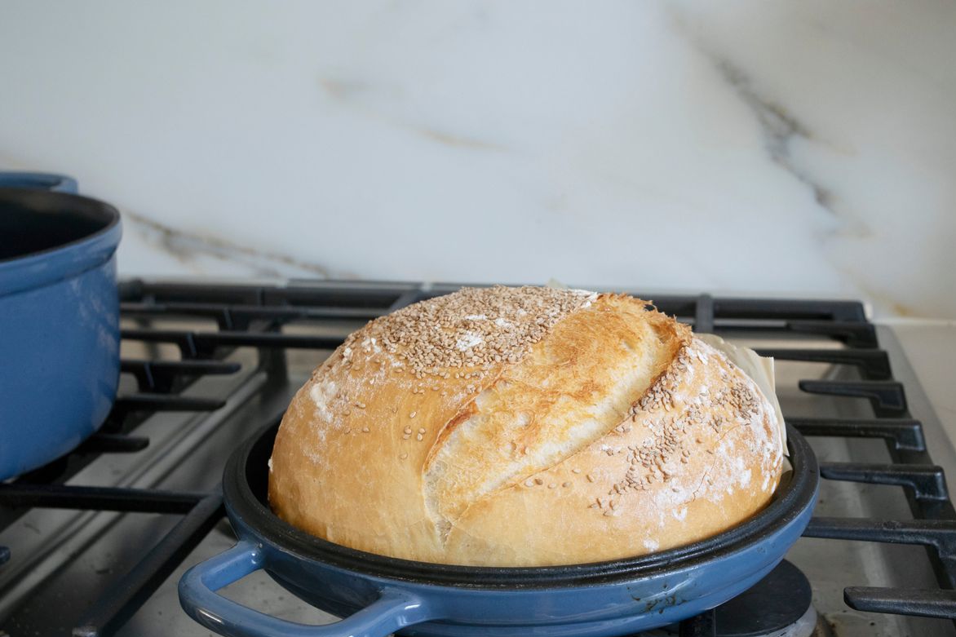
How much farther away does the burner cap located at (743, 632) sit than the blue pan handle located at (279, 629)?
A: 2.5 cm
B: 5.3 cm
C: 11.3 cm
-> C: 11.3 cm
Estimate the camera's range to the round bread loaf.
A: 64.5 cm
B: 29.5 cm
-> A: 64.5 cm
Is it more than 130 cm from the camera to the blue cast iron pan located at (472, 588)?
A: Yes
B: No
-> B: No
How far is the spot at pixel (927, 532) from me, looking through this camera?
A: 12.5 cm
B: 72.7 cm
C: 22.4 cm
D: 40.4 cm
-> B: 72.7 cm
Calculate the distance from the burner cap located at (743, 632) to the blue pan handle located at (279, 629).
A: 13.0 cm
B: 39.2 cm
C: 68.0 cm
D: 22.6 cm
-> D: 22.6 cm
Is the spot at pixel (473, 505) nearer to the point the photo was taken from than the spot at pixel (54, 620)?
A: No
B: Yes
-> B: Yes
Does the spot at pixel (495, 431) sit beyond the 30 cm mark from the camera?
A: No
B: Yes
-> B: Yes
